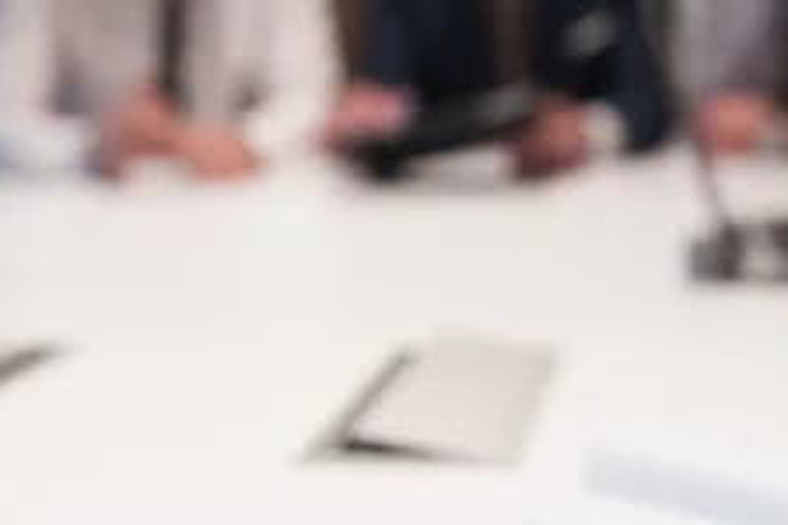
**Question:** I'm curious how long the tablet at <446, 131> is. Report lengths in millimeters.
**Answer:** 202 mm

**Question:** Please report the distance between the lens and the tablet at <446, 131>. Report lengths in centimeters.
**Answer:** 187.6 cm

